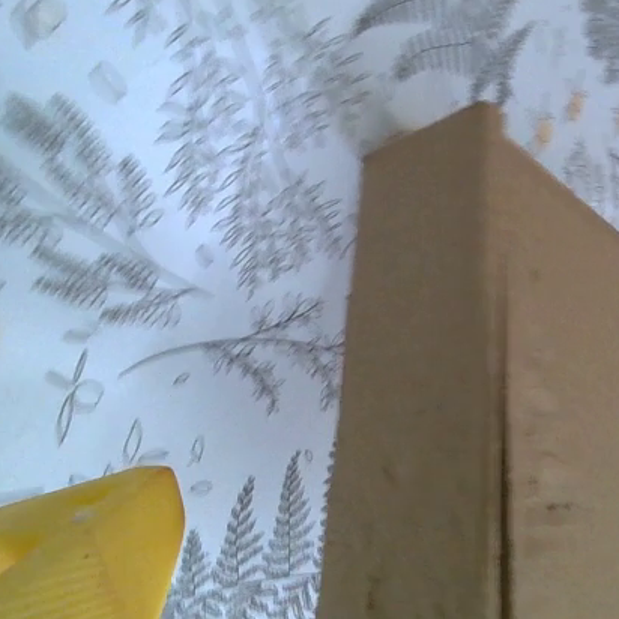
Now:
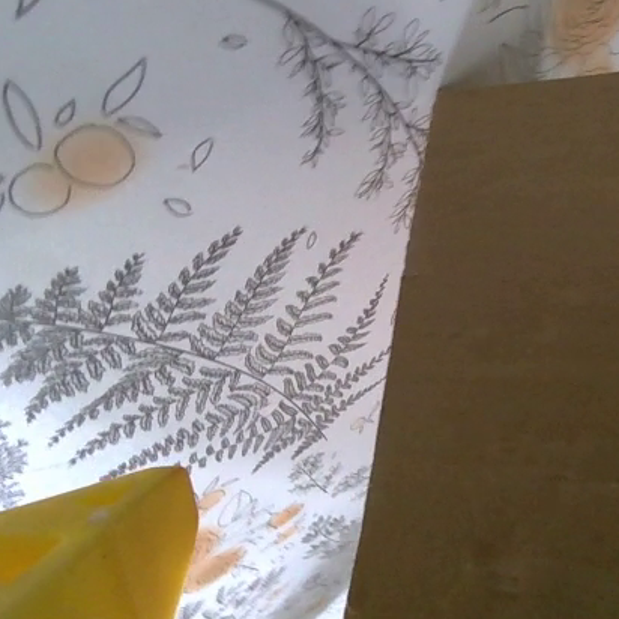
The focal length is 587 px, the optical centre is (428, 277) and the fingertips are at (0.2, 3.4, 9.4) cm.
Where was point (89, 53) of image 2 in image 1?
[105, 435]
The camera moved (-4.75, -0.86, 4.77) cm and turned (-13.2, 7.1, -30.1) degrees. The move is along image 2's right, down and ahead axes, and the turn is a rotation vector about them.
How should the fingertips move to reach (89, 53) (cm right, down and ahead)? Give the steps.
Match in image 1: (105, 435)
Lens distortion: small
Corrected for the turn = (105, 435) rotated by (13.2, -7.1, 30.1) degrees = (2, 93)
Shift in x = 2 − 89 = -87 px
Pixels from centre = 2 − 428 = -426 px
Depth = (focal length × move right − pixels from centre × move ahead) / shift = (587 × (-4.75) − (-426) × 4.77) / (-87) = (-2788.25 − (-2032.02)) / (-87) = -756.23 / (-87) = 8.7 cm
Right of the camera = (x − centre x) × depth / focal length = (89 − 428) × 8.7 / 587 = -5.0 cm
Down from the camera = (y − centre y) × depth / focal length = (53 − 277) × 8.7 / 587 = -3.3 cm
Offset = (right, down, depth) − fingertips = (-5.0, -3.3, 8.7) − (0.2, 3.4, 9.4) = (-5.2, -6.7, -0.7) cm
If I closed now, would that point be between the fingertips? no
